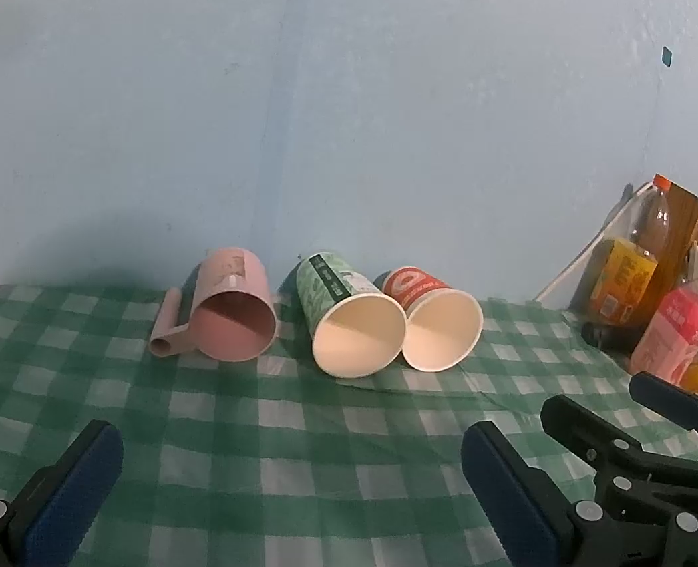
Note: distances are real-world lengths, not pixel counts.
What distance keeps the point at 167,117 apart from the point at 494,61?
35.1 cm

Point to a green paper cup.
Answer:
(350,313)

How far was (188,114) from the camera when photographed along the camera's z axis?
1.121 ft

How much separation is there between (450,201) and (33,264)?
48.4 cm

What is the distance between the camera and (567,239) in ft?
1.83

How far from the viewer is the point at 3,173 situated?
0.981ft

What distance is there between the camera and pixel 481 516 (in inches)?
10.33

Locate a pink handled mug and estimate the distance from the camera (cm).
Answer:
[231, 306], 37.3 cm

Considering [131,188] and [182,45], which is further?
[131,188]

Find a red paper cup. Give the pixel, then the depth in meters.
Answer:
(433, 318), 0.453 meters

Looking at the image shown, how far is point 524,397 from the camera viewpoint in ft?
1.32

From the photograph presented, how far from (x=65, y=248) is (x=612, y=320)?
0.76m

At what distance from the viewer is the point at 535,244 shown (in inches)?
21.37

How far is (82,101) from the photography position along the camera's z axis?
0.30 meters

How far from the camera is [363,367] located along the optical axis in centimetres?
37.4

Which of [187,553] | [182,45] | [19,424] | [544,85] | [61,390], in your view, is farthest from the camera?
[544,85]

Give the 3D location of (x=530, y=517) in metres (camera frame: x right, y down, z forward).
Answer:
(0.041, 0.048, 0.071)

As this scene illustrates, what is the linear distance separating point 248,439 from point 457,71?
407mm

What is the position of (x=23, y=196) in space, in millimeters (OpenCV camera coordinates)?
(-329, -96, 319)

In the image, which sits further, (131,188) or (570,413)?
(131,188)
